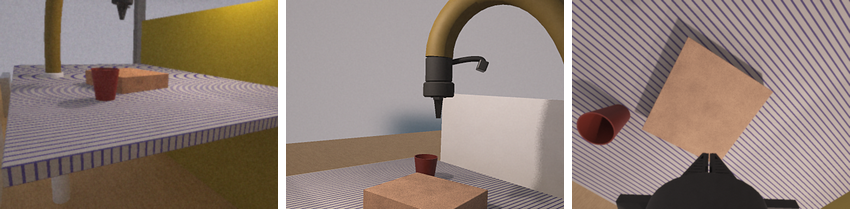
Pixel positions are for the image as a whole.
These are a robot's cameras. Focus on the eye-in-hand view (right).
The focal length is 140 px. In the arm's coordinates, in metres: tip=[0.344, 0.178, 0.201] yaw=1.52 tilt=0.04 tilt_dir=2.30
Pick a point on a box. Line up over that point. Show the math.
Box: at (705, 103)
Spot straight below the gripper: (708, 101)
Offset right in the image: about -0.008 m
Offset up in the image: about -0.003 m
Image right, in the arm's axes = (cos(yaw), sin(yaw)) = (cos(1.52), sin(1.52)) = (0.051, 0.999)
Image up, in the arm's axes = (-sin(yaw), cos(yaw)) = (-0.999, 0.051)
Move = offset right * image right + offset up * image up = -0.008 * (0.051, 0.999) + (-0.003) * (-0.999, 0.051) = (0.003, -0.008) m
Target = tip + move = (0.344, 0.178) + (0.003, -0.008) = (0.347, 0.170) m
Distance to move = sqrt(0.003^2 + (-0.008)^2) = 0.009 m
Lined up before moving (within 0.02 m)? 0.009 < 0.02, so yes
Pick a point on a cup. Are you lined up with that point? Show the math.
Cup: at (600, 126)
Spot straight below the gripper: (708, 101)
Offset right in the image: about -0.267 m
Offset up in the image: about -0.076 m
Image right, in the arm's axes = (cos(yaw), sin(yaw)) = (cos(1.52), sin(1.52)) = (0.051, 0.999)
Image up, in the arm's axes = (-sin(yaw), cos(yaw)) = (-0.999, 0.051)
Move = offset right * image right + offset up * image up = -0.267 * (0.051, 0.999) + (-0.076) * (-0.999, 0.051) = (0.062, -0.271) m
Target = tip + move = (0.344, 0.178) + (0.062, -0.271) = (0.406, -0.093) m
Distance to move = sqrt(0.062^2 + (-0.271)^2) = 0.278 m
Lined up (within 0.02 m)? 0.278 >= 0.02, so no
